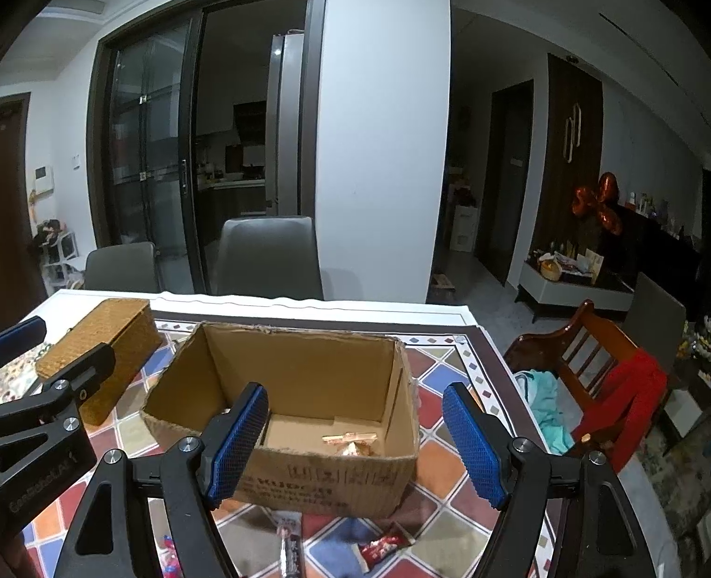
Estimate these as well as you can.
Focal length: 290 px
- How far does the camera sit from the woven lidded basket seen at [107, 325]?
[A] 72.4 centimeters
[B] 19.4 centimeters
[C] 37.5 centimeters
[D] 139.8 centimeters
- [C]
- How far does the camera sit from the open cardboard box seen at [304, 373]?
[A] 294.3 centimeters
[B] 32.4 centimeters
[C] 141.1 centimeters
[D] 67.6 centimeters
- [B]
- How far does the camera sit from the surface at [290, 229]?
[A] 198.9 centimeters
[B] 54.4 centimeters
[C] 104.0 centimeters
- [C]
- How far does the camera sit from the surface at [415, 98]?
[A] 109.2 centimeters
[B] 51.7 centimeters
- [A]
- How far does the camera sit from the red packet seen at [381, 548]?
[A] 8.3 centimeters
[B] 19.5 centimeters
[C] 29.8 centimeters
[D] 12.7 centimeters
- [B]
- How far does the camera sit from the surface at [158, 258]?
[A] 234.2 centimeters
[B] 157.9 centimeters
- [B]
